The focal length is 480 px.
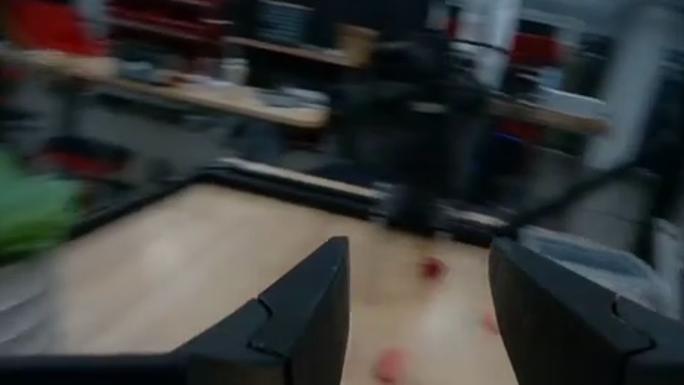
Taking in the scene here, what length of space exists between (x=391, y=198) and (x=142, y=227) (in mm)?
375

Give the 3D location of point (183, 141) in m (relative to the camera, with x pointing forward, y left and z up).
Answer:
(3.748, 1.213, 0.398)

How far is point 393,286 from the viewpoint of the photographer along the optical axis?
0.579 m

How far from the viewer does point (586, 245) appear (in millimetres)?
706

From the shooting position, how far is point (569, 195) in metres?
0.707

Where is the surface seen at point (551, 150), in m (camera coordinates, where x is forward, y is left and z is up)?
(3.175, -1.453, 0.294)

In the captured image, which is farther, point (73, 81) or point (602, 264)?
point (73, 81)

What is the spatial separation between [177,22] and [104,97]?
93.8 centimetres

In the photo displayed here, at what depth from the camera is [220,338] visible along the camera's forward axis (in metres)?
0.064

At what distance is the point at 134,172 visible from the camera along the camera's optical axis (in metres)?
3.033

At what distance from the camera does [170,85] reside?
2234 mm

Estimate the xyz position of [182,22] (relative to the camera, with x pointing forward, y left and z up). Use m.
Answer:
(4.126, 1.361, 1.458)

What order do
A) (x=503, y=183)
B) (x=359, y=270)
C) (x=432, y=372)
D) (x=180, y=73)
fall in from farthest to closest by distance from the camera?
(x=503, y=183)
(x=180, y=73)
(x=359, y=270)
(x=432, y=372)

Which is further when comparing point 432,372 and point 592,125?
point 592,125

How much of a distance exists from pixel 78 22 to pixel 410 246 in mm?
2553

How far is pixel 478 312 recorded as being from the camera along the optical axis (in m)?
0.547

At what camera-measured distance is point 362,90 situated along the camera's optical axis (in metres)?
0.589

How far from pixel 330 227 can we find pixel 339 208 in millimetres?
79

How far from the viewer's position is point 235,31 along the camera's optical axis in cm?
411.0

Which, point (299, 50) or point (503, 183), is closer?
point (503, 183)

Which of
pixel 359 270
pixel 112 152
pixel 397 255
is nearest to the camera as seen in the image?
pixel 359 270

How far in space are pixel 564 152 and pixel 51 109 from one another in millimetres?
3405

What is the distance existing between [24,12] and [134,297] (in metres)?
2.648
